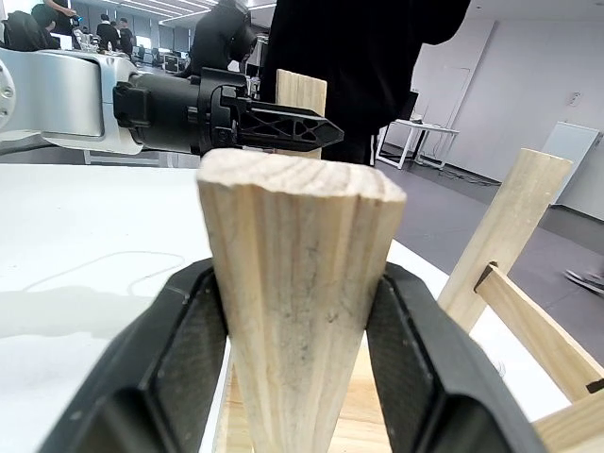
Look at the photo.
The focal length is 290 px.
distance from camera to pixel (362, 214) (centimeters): 7
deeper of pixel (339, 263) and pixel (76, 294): pixel (76, 294)
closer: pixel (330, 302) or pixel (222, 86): pixel (330, 302)
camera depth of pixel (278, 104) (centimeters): 20
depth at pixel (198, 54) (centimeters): 18
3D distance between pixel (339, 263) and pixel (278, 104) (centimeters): 16
